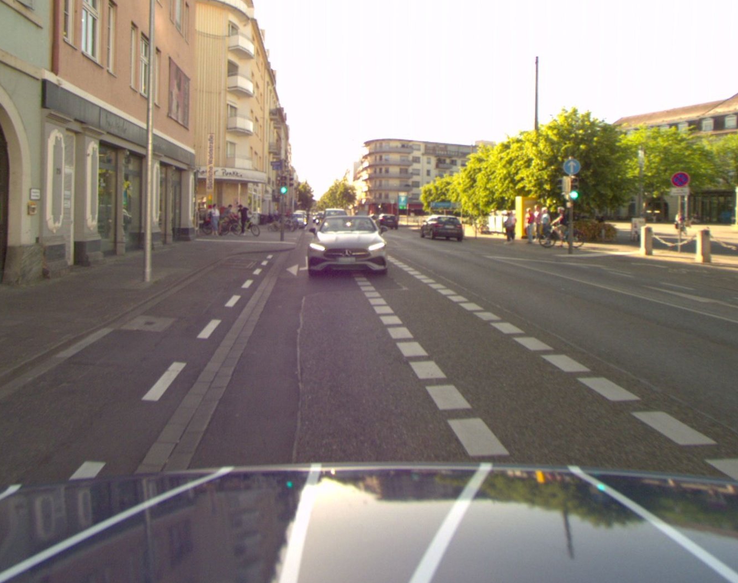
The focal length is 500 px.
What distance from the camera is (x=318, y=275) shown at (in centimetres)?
1214

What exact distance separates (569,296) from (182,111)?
1539 centimetres

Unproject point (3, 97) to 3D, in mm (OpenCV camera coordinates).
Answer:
(-6142, -3199, 7459)

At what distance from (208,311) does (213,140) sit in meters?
25.3

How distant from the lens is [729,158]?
80681mm

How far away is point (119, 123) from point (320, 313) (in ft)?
26.8

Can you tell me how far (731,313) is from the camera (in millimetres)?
9662

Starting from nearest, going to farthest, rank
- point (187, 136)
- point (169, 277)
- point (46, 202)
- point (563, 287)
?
point (46, 202), point (169, 277), point (563, 287), point (187, 136)

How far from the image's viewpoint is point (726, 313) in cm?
964

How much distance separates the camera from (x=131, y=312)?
741 centimetres

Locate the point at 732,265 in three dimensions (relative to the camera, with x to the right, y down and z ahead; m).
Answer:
(11.84, -0.98, 18.02)

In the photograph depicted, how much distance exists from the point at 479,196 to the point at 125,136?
31547 mm

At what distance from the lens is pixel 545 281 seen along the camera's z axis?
40.5 ft

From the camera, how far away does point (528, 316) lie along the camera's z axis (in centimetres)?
822

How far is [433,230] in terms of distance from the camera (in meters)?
27.7

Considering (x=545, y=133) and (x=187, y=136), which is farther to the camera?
(x=545, y=133)

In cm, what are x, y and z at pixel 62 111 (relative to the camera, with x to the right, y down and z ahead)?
(-623, -360, 917)

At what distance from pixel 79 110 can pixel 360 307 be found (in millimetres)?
7376

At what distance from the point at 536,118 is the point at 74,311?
2899 centimetres

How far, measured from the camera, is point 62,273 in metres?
9.61

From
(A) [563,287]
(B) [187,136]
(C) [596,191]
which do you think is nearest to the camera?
(A) [563,287]

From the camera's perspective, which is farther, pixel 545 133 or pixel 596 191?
pixel 545 133

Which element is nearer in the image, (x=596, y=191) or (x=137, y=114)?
(x=137, y=114)
